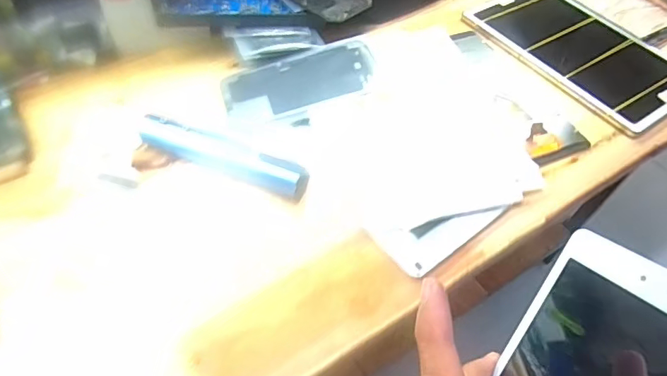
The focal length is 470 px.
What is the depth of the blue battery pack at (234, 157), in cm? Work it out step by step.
Opposite edges: (138, 121), (307, 185)
Physical size ~ 15.3 cm
Size in the image = sqrt((307 - 138)**2 + (185 - 121)**2) = 181 px
Depth = focal length * physical size / size in the image = 470 * 15.3 / 181 = 39.7 cm
